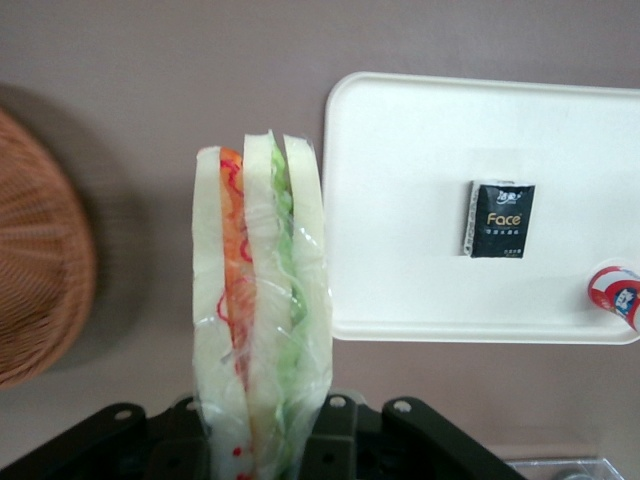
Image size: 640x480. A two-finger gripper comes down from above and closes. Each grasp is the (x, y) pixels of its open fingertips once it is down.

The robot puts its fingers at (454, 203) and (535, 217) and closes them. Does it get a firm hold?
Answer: Yes

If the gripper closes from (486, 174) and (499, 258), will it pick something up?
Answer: Yes

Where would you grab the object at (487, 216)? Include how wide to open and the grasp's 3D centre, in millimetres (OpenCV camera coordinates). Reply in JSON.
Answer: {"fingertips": [[455, 220], [532, 215]], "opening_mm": 78, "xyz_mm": [171, -27, 386]}

